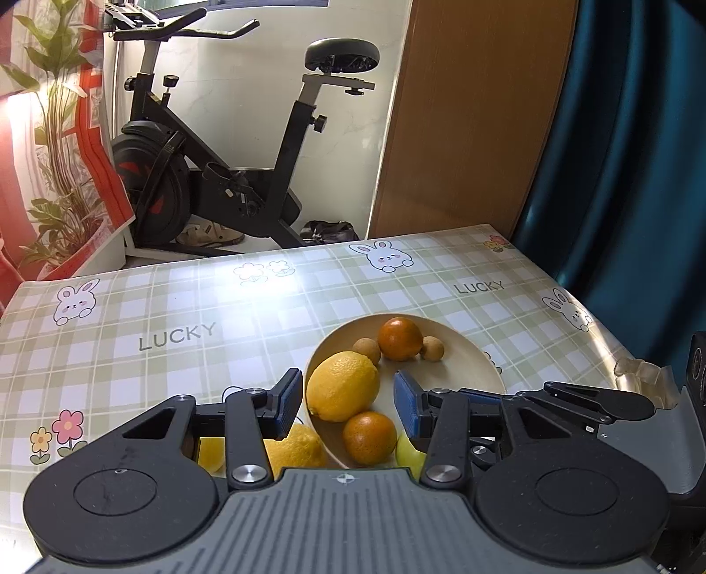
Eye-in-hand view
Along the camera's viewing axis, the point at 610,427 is 13 cm out.
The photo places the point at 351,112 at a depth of 106 cm.
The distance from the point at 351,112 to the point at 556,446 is 122 cm.
